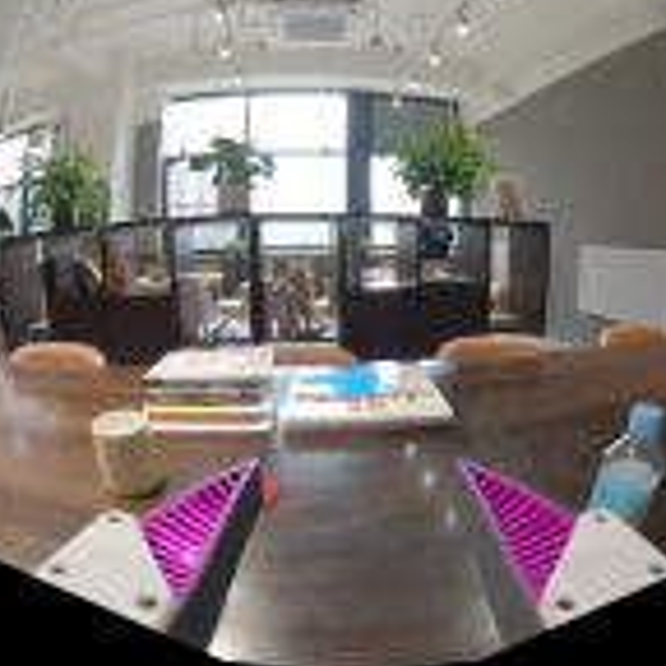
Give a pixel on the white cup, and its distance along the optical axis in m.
127,450, 0.4 meters
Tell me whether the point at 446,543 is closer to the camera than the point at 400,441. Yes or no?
yes
